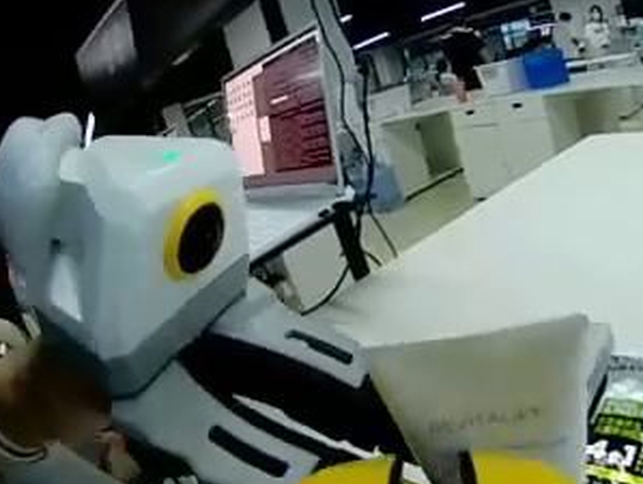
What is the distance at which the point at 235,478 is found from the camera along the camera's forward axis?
116 millimetres

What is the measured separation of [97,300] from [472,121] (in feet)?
10.103

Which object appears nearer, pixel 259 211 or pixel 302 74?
pixel 302 74

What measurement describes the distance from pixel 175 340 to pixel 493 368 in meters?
0.097

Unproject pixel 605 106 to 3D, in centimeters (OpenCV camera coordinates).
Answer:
(196.9, -100.7, 266.3)

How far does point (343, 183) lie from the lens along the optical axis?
59.2cm

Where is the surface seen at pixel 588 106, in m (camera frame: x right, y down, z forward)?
(1.753, -0.951, 2.577)

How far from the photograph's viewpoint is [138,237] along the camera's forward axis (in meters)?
0.112

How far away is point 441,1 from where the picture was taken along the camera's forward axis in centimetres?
487.1

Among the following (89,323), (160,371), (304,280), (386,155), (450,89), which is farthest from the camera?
(386,155)

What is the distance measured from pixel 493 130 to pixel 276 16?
94.72 inches

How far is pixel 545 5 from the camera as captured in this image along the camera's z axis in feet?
14.546

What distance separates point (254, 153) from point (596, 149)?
73.6 centimetres

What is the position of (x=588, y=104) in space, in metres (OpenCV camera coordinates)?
(1.752, -0.966, 2.573)

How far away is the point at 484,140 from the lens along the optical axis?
283.8cm

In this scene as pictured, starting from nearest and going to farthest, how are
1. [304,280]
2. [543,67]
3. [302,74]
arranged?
[302,74]
[304,280]
[543,67]

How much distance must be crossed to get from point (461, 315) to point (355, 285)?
0.213 m

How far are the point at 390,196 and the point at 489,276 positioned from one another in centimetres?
323.8

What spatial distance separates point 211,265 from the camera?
0.465 ft

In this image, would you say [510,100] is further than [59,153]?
Yes

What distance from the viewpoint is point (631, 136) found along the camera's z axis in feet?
2.874

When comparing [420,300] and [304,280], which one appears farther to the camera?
[304,280]

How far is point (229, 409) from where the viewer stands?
13.7cm
